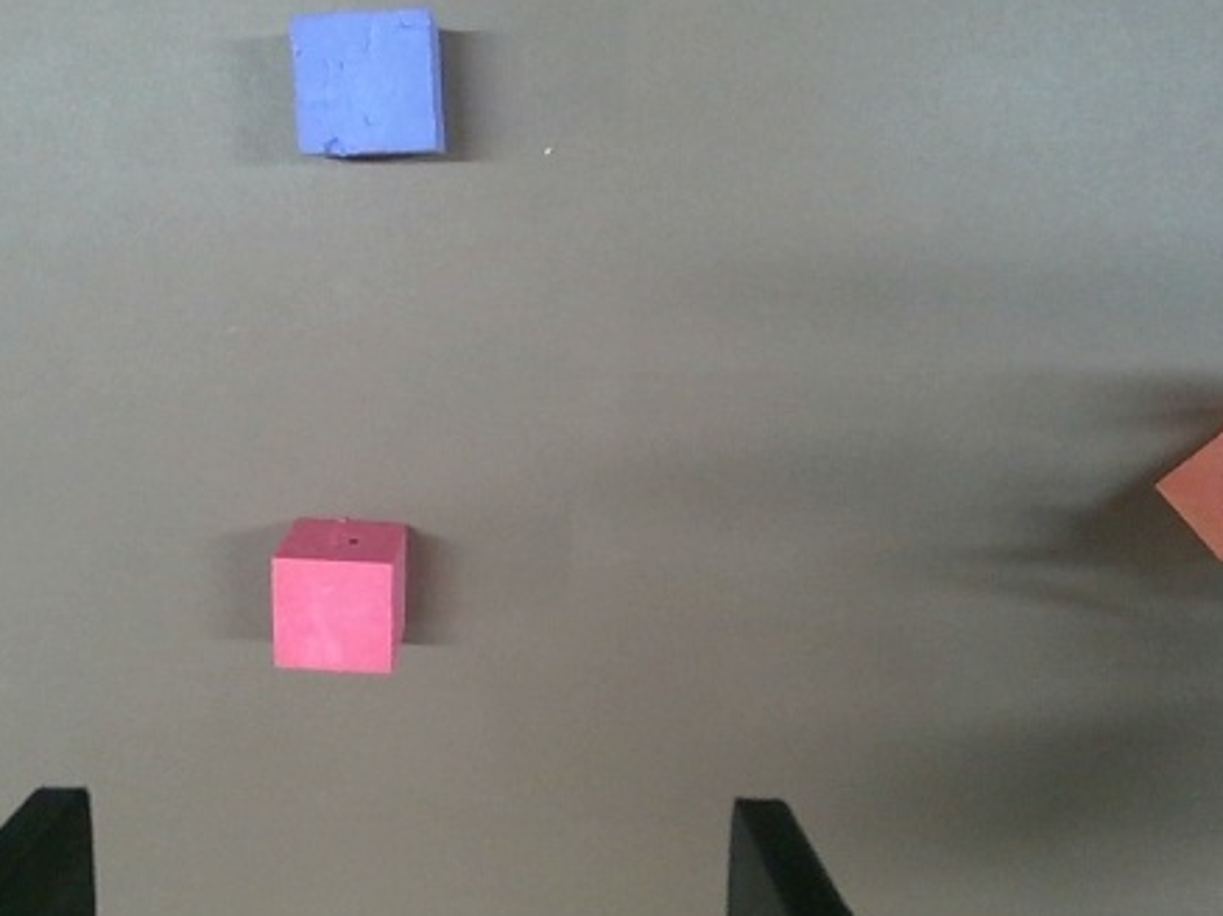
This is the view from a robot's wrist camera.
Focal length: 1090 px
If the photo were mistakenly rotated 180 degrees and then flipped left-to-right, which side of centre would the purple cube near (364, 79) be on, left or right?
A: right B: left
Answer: B
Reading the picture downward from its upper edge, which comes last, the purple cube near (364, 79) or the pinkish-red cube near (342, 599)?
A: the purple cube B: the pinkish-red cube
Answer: B
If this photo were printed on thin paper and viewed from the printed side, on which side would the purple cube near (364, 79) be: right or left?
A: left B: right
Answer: A
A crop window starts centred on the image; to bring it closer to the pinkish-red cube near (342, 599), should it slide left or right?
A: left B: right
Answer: A
